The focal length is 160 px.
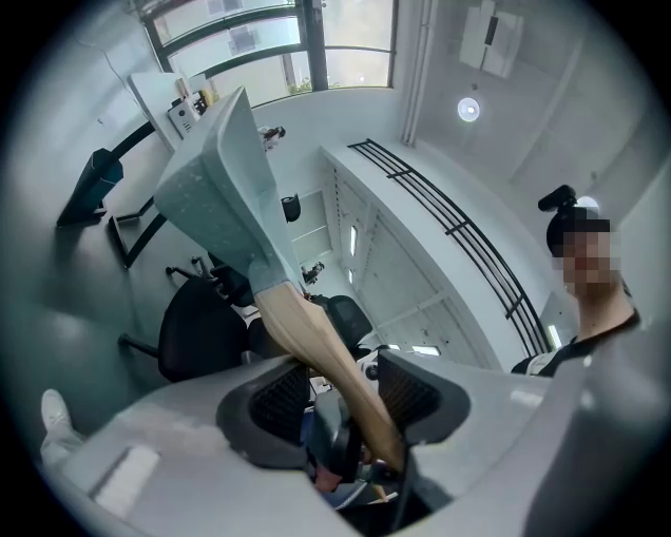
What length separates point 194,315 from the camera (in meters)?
0.501

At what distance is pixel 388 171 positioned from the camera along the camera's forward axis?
9.334 ft

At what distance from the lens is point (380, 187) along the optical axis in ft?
8.271

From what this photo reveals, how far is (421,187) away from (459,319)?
2394mm

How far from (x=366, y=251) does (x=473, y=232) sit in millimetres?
2645

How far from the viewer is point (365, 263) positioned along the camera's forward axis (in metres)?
4.801

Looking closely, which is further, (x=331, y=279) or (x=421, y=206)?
(x=331, y=279)

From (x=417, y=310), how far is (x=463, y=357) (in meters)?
1.254

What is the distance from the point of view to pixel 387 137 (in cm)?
350.0

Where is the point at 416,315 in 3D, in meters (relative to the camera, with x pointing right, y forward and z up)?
(1.785, 3.221, -1.054)

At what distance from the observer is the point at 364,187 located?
2612 millimetres

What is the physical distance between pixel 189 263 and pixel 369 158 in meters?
3.718

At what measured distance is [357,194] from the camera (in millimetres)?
3377

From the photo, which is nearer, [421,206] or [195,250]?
[195,250]

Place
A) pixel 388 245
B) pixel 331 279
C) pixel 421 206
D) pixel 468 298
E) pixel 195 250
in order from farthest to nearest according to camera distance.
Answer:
pixel 331 279 → pixel 388 245 → pixel 421 206 → pixel 468 298 → pixel 195 250

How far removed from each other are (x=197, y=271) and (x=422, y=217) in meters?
2.886

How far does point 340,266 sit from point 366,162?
15.526 feet

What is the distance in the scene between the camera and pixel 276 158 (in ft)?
9.946

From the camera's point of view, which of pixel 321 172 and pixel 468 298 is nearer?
pixel 468 298

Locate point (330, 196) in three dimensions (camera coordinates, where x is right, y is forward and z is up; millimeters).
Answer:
(-147, 4567, 2172)

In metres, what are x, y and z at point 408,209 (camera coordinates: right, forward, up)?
(1.144, 2.275, 0.928)

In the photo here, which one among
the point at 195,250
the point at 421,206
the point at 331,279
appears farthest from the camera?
the point at 331,279

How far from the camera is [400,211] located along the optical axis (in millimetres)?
2253
